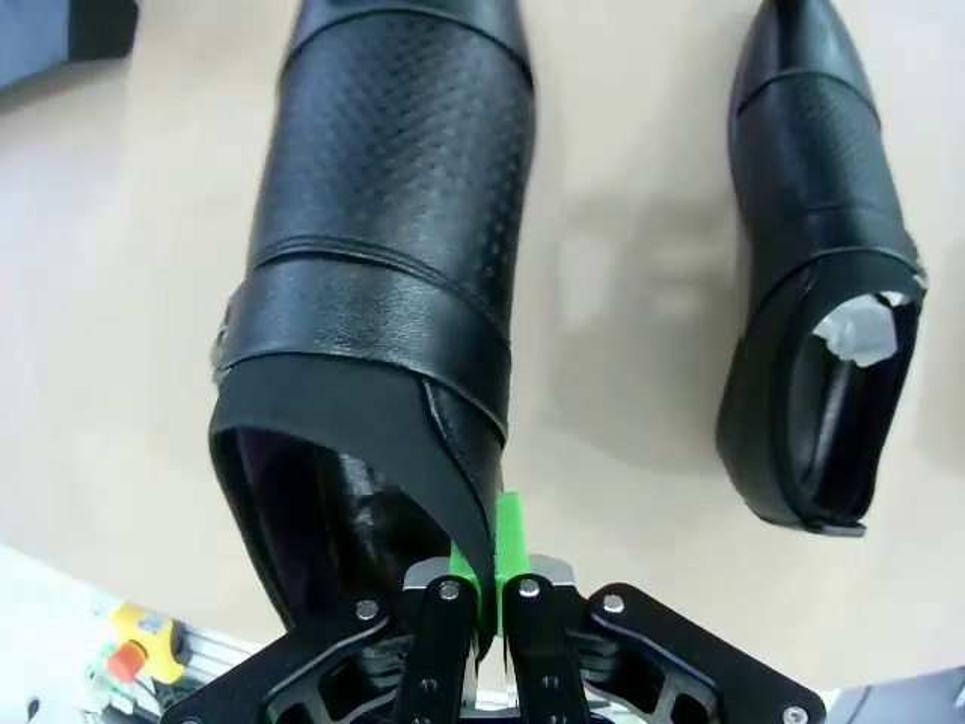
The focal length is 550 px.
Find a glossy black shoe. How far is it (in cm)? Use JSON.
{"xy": [364, 361], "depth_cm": 10.1}
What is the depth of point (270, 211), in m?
0.114
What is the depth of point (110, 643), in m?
0.502
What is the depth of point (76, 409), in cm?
31.4
